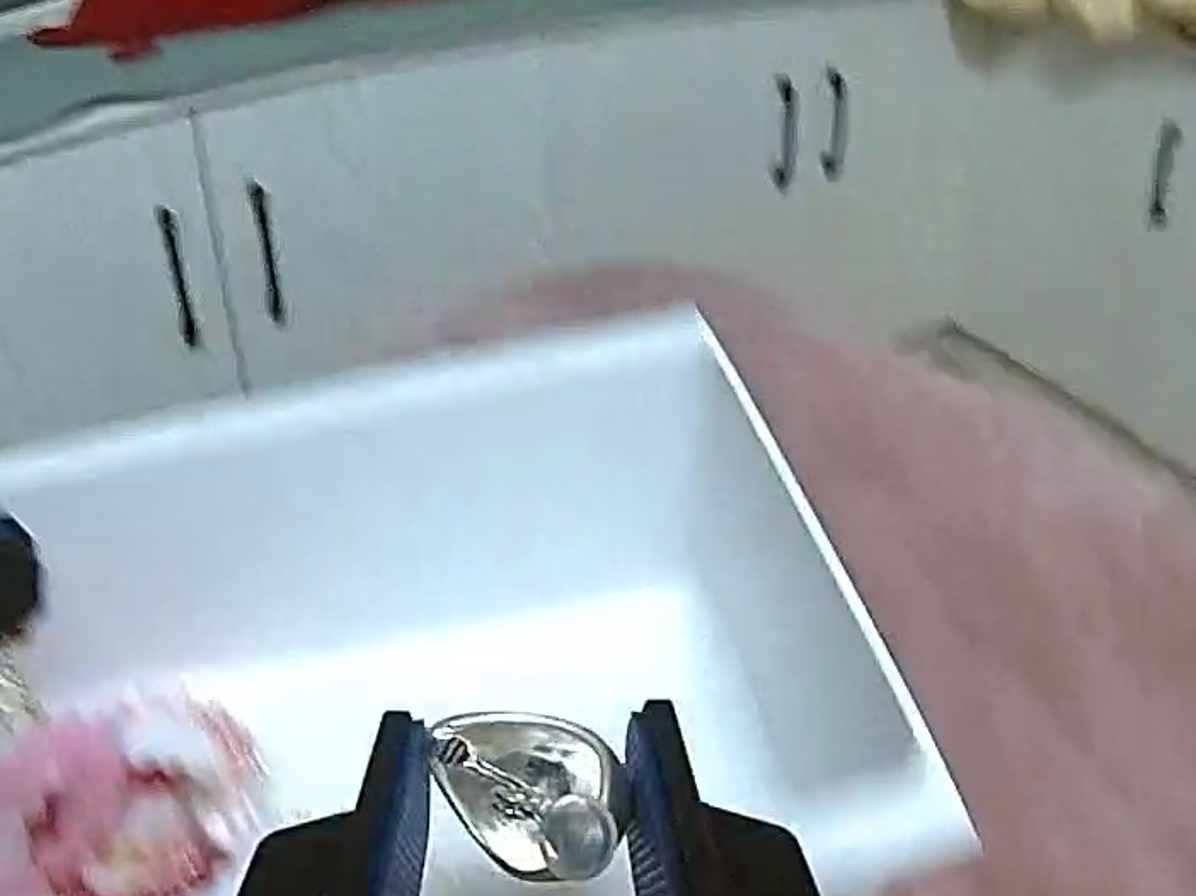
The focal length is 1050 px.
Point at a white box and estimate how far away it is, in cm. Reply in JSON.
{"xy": [805, 516], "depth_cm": 24.0}
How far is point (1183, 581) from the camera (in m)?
0.309
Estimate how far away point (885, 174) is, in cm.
129.4
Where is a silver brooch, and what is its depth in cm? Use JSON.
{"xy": [527, 784], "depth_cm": 11.5}
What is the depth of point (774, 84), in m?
1.129
